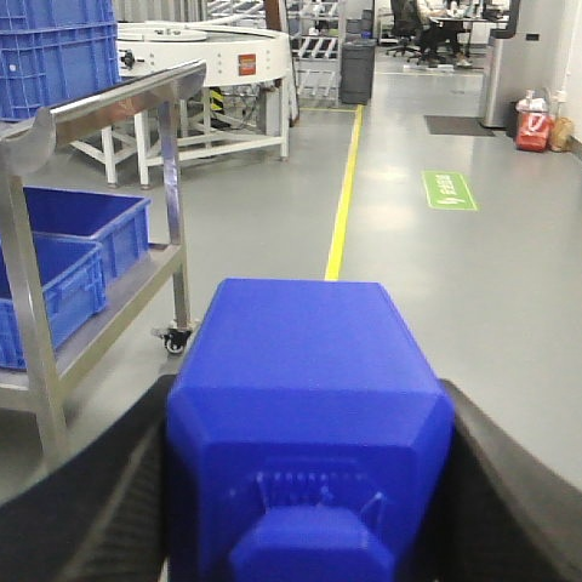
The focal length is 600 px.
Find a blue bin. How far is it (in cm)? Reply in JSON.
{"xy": [311, 409], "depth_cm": 9.2}
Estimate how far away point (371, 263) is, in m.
2.68
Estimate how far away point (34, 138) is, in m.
1.01
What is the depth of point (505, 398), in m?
1.85
